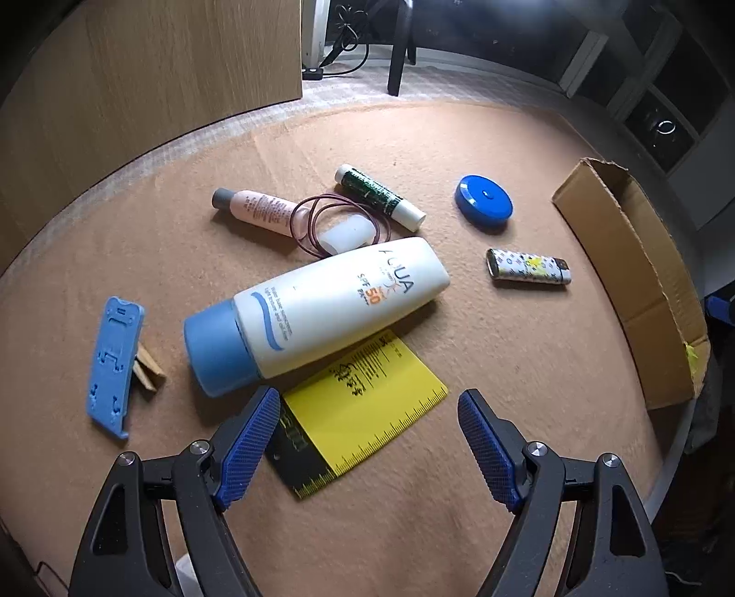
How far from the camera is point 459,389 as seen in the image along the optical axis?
5.74 inches

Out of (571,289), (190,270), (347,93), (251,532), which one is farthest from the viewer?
(347,93)

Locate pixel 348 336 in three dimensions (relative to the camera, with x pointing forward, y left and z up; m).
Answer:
(0.129, 0.009, -0.012)

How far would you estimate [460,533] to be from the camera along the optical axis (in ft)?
0.374

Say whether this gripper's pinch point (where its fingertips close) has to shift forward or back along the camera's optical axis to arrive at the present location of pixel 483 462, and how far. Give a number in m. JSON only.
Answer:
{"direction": "back", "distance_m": 0.049}

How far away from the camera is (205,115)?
0.197m

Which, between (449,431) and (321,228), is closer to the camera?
(449,431)

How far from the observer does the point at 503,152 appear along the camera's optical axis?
0.809 ft

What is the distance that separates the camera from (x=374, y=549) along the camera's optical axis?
107 mm

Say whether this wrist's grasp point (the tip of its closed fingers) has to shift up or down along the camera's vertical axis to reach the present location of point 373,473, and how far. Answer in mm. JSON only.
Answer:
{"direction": "down", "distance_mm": 46}

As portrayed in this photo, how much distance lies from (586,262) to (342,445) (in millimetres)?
257

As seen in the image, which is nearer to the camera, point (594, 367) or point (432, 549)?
point (432, 549)

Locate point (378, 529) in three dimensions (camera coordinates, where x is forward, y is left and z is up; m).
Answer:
(0.112, -0.005, -0.111)

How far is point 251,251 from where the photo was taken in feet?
0.522

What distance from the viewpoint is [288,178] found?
0.185 m

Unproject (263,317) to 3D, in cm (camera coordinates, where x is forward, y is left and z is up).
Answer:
(11.7, 4.5, -0.3)

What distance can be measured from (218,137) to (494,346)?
11.33 inches

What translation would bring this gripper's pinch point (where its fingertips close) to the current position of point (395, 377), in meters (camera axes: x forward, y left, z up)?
(0.013, -0.015, 0.000)

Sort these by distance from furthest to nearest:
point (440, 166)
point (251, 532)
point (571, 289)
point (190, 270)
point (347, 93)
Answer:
point (347, 93) > point (440, 166) > point (571, 289) > point (190, 270) > point (251, 532)

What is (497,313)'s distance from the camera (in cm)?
16.7

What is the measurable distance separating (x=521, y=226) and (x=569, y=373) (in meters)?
0.124

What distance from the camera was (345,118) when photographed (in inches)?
8.86

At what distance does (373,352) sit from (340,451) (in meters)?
0.054

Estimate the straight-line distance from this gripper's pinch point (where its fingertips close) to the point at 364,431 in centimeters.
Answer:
2.5

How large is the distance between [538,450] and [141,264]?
234 mm

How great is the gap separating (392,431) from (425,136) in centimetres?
25.4
